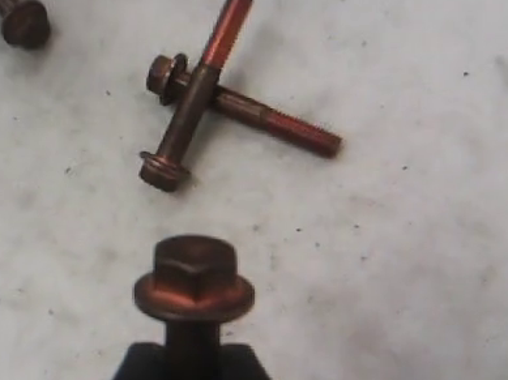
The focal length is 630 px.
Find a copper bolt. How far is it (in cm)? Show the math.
Pixel: (161, 170)
Edges: (156, 186), (226, 0)
Size in the image = sqrt((226 - 156)**2 + (186 - 0)**2) = 199 px
Actual size ~ 7.0 cm
Depth = focal length * actual size / size in the image = 630 * 7.0 / 199 = 22.2 cm
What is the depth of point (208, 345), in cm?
10.1
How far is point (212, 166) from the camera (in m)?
0.237
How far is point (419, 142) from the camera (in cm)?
22.7
